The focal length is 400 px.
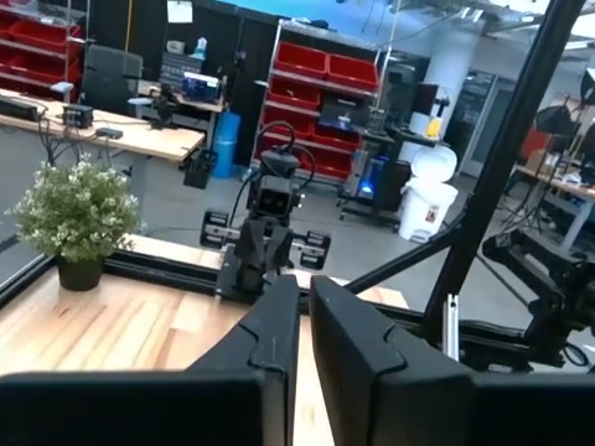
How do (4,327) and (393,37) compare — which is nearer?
(4,327)

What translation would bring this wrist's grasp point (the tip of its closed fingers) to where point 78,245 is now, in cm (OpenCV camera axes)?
(-32.7, 1.4, 46.2)

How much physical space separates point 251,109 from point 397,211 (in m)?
1.941

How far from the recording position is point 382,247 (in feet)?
12.199

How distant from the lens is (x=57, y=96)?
344.9 cm

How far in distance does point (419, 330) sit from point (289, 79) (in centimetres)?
402.8

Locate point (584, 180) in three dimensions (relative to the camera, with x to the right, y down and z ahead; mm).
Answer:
(3261, -486, 4775)

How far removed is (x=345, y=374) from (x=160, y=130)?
8.278 ft

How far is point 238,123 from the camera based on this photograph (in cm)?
439.7

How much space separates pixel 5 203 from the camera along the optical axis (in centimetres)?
268.1

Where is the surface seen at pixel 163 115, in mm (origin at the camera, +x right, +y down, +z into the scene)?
(-897, -713, 2615)

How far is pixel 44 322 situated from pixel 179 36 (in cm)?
465.1

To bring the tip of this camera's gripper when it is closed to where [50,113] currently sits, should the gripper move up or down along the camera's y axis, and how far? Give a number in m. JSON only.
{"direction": "up", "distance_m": 0.584}

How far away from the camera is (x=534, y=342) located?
82.7cm

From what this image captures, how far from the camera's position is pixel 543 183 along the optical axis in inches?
192.11

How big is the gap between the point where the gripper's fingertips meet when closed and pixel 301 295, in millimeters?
703

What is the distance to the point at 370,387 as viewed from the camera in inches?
2.46

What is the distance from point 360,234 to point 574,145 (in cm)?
287.5

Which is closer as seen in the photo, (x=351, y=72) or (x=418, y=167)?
(x=418, y=167)

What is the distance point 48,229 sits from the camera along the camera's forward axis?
57.3cm

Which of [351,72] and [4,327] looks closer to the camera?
[4,327]

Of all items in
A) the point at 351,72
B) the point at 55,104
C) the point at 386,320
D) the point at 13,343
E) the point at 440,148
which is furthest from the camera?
the point at 351,72

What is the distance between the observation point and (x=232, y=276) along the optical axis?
77.8 cm

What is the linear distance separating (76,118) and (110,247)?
1.660 meters

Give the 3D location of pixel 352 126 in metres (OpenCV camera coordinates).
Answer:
(0.585, -1.035, 4.386)

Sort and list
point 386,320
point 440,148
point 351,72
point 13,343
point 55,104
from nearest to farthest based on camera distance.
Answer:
point 386,320 → point 13,343 → point 55,104 → point 440,148 → point 351,72

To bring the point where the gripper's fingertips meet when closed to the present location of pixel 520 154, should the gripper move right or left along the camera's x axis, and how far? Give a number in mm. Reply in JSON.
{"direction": "right", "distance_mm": 358}
